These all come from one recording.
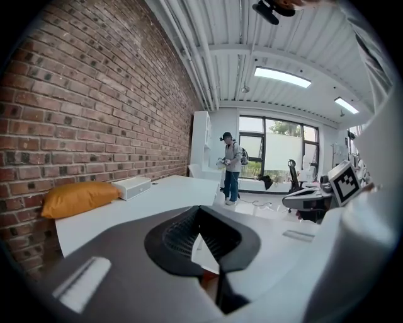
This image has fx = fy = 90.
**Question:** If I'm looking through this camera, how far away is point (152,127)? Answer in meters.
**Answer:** 0.82

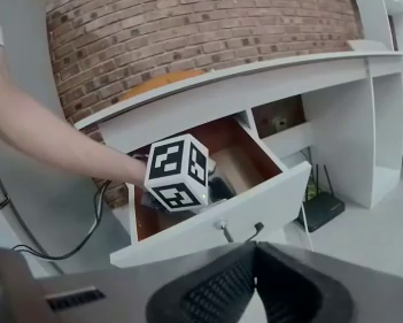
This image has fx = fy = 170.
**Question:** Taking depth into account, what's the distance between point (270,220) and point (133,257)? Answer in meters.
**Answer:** 0.20

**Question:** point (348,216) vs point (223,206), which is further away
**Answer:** point (348,216)

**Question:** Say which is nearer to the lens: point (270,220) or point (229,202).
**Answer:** point (229,202)

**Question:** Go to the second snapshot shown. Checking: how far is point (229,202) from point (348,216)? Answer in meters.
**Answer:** 0.83

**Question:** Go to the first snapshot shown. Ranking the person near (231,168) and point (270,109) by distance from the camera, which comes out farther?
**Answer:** point (270,109)

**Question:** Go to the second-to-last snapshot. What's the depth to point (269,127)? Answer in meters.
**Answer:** 2.82

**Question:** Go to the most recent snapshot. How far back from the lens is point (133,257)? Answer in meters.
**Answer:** 0.21

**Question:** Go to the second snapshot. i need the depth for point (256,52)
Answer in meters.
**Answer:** 0.84

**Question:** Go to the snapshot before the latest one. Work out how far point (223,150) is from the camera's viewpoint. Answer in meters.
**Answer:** 2.90

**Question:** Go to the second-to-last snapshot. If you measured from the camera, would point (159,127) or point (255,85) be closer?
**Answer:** point (159,127)

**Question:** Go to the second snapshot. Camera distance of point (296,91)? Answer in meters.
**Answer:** 0.39

